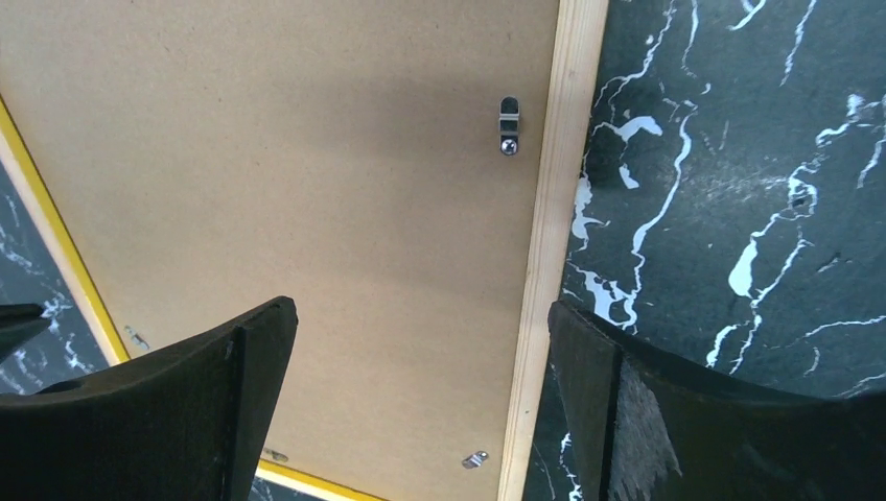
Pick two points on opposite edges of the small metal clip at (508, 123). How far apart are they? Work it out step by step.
Actual size ≈ 2.3 cm
Edge pixels: (508, 96), (508, 154)
Size in pixels = 154 - 96 = 58 px
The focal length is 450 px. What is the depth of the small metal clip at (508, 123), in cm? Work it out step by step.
Distance from the camera = focal length · actual size / size in pixels = 450 · 2.3 / 58 = 17.8 cm
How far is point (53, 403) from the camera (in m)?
0.062
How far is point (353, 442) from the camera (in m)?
0.344
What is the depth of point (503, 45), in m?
0.170
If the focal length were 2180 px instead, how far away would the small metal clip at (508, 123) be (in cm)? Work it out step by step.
Distance from the camera = focal length · actual size / size in pixels = 2180 · 2.3 / 58 = 86.4 cm
